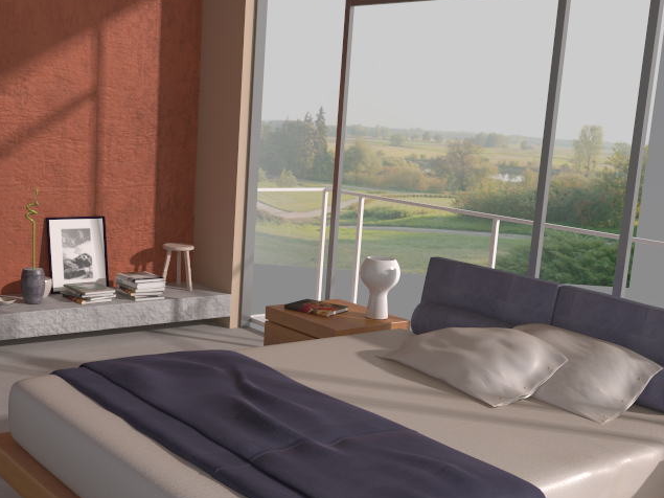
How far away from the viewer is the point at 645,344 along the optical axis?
13.3 feet

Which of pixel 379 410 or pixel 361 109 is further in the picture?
pixel 361 109

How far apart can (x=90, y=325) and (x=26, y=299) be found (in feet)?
1.53

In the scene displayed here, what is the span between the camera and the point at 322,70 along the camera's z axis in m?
23.5

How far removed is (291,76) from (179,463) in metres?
21.2

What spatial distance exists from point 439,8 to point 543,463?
2132 cm

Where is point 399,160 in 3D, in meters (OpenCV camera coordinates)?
(1.72, -2.24, 23.86)

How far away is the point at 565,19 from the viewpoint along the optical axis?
485 cm

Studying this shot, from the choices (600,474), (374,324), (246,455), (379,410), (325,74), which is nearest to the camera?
(246,455)

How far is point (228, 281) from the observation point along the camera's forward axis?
7.12 m

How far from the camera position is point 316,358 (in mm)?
4289

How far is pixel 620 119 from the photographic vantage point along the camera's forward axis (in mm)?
23764

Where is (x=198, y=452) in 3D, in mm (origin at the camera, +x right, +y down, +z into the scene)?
(-431, 655, 2944)

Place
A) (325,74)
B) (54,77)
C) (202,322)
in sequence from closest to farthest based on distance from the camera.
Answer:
1. (54,77)
2. (202,322)
3. (325,74)

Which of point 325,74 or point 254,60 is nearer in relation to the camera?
point 254,60

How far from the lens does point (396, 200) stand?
272 inches

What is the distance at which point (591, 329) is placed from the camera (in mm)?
4261

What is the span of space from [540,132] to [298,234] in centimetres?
660

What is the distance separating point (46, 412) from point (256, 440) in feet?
2.80

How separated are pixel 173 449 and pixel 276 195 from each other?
2109 centimetres

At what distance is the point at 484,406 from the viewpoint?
3.75 m

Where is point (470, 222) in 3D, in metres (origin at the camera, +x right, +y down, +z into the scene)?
(3.53, -0.67, 24.11)

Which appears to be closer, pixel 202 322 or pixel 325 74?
pixel 202 322
